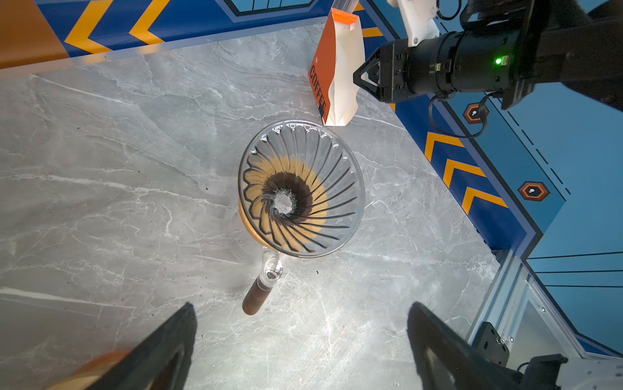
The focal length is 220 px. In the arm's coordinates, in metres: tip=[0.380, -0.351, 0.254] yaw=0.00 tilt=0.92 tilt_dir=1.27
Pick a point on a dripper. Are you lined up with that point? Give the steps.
Dripper: at (323, 169)
Spot straight below the gripper: (243, 299)
Error right in the image: about 0.052 m
Error up in the image: about 0.113 m
Image right, in the arm's axes = (cos(yaw), sin(yaw)) = (cos(0.00), sin(0.00)) = (1.000, 0.000)
Image up, in the arm's axes = (-sin(yaw), cos(yaw)) = (0.000, 1.000)
Move = error right * image right + error up * image up = 0.052 * (1.000, 0.000) + 0.113 * (0.000, 1.000) = (0.052, 0.113) m
Target = tip + move = (0.380, -0.351) + (0.052, 0.113) = (0.432, -0.238) m
Distance to move = sqrt(0.052^2 + 0.113^2) = 0.124 m
Lined up (within 0.02 m)? 0.124 >= 0.02, so no
